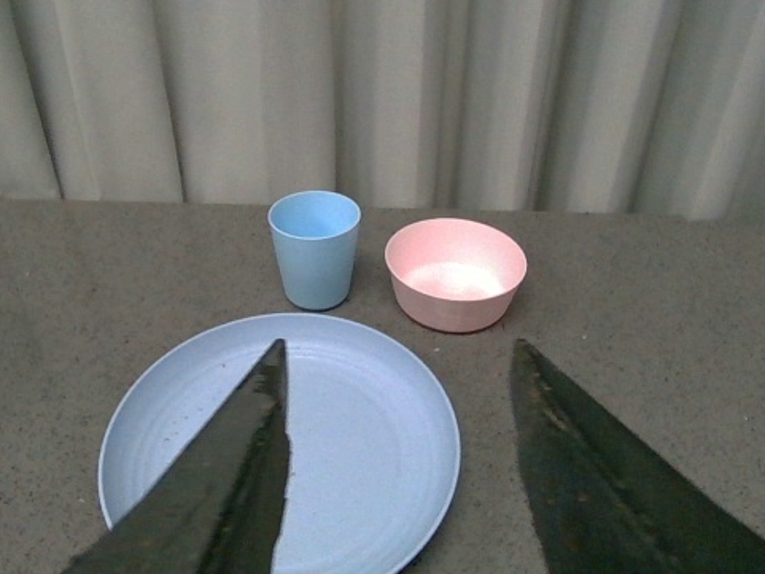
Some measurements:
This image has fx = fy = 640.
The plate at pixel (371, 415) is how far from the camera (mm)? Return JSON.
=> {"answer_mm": 432}
